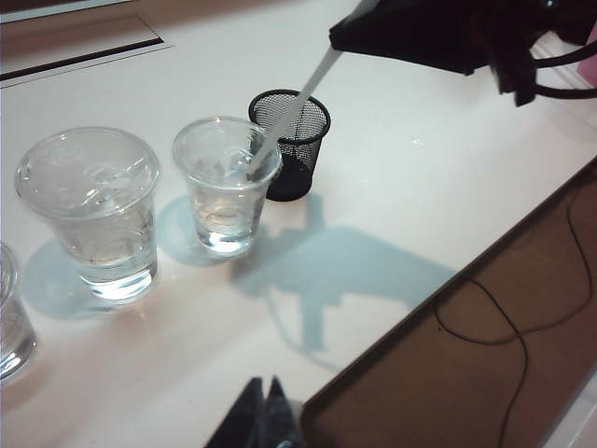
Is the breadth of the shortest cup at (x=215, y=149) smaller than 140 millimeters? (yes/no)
yes

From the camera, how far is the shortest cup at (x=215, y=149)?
Maybe 377 millimeters.

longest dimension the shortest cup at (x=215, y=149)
It's about 137 millimeters long.

